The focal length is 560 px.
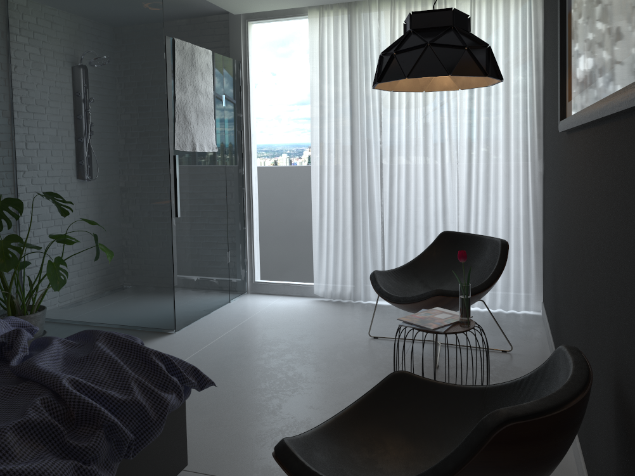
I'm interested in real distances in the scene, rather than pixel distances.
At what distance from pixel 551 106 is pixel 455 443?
7.86 ft

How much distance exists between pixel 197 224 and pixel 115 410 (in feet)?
8.75

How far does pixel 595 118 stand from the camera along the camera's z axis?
1.58 meters

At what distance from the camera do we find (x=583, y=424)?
84.7 inches

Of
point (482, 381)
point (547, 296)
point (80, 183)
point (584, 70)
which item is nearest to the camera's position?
point (584, 70)

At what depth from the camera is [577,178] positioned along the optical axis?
2.27m

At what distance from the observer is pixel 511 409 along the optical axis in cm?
125

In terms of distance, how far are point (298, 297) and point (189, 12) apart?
2.73 m

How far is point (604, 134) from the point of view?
164 centimetres

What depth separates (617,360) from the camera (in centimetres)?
150

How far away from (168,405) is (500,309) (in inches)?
129

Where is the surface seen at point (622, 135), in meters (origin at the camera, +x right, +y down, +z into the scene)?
(0.76, -0.26, 1.38)

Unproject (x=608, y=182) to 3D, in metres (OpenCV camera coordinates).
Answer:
(0.83, -0.16, 1.58)

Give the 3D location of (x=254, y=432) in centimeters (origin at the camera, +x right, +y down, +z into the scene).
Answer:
(-29, 88, 263)

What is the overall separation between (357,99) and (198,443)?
3.02 metres

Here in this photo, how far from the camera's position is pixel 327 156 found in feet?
15.5

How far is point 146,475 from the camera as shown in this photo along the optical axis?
6.70ft

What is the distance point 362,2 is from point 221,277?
8.37ft

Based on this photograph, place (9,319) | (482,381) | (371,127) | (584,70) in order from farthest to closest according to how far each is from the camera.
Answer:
(371,127) → (482,381) → (9,319) → (584,70)

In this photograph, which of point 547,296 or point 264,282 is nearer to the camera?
point 547,296

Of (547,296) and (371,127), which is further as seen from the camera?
(371,127)

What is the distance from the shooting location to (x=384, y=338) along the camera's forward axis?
386cm

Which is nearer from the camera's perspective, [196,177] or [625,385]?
[625,385]
